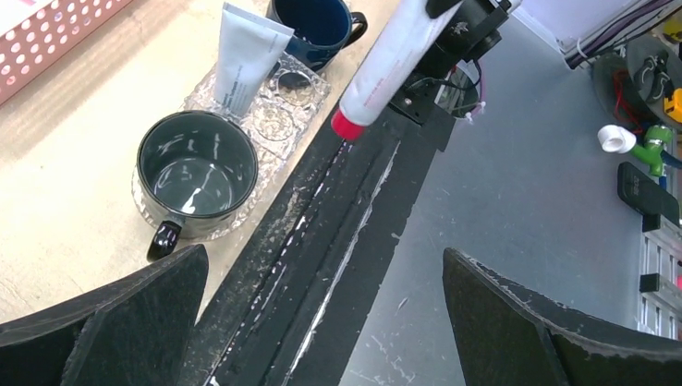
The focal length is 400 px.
How far is the surface at <178, 124> from me, looking through this camera? I need it in centimetres.
=> Depth: 32.2 cm.
distance camera the surface at <407, 100>
I need it in centimetres.
=> Roughly 53.1 cm.
Report the depth value at the surface at <606, 90>. I need it in centimetres.
=> The surface at <606, 90> sits about 74.7 cm away.
Work out which of the surface at <463, 23> and the surface at <65, 199> is closer to the camera.
=> That's the surface at <65, 199>.
